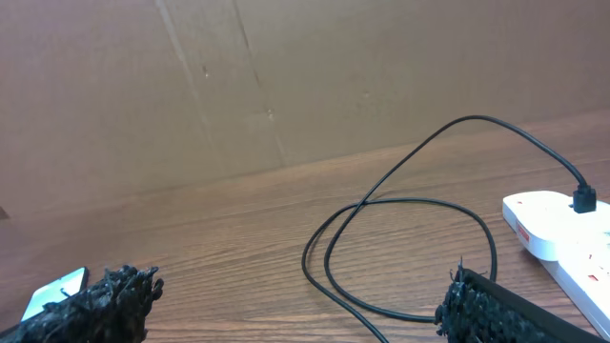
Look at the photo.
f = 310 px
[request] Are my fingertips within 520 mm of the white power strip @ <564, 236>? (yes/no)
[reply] yes
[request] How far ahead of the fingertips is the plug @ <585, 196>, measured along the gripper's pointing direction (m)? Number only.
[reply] 0.153
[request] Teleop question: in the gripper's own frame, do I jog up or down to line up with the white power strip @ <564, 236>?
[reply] down
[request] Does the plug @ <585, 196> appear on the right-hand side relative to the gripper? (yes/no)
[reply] yes
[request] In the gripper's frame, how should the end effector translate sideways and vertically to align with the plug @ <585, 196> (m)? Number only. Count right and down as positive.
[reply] (0.235, 0.055)
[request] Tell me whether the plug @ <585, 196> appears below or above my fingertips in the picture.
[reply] above
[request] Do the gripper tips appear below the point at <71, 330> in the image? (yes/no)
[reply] no
